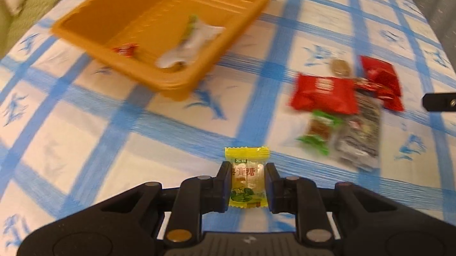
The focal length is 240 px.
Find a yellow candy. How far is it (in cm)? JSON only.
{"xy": [247, 179], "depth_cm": 14.4}
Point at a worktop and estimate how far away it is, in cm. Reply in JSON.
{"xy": [95, 143], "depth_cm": 19.0}
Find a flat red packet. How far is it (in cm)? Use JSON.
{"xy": [324, 94], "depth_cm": 22.0}
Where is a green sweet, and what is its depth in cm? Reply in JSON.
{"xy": [317, 131], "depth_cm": 20.7}
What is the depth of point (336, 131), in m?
0.206
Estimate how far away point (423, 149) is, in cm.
21.7
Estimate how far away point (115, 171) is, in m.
0.177
